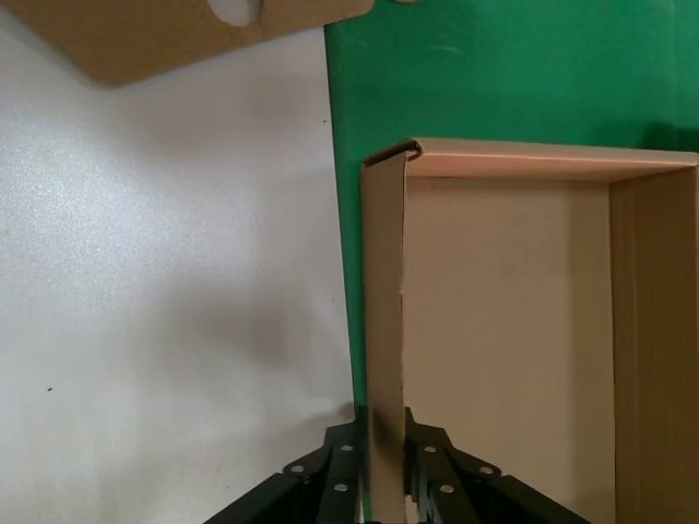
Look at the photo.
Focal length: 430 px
What's the distance between the paper box at column 502, row 329 and the point at column 677, row 93, in centimetres? Number only.
22
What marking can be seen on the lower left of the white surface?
A tiny dark speck
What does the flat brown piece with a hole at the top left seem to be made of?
Cardboard
Compare the point at column 198, row 238 with the paper box at column 502, row 329: which one is closer to the camera?
point at column 198, row 238
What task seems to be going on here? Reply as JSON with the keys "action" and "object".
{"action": "gripping the side wall", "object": "open box"}
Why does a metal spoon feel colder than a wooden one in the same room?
Metal conducts heat away from your hand faster than wood does.
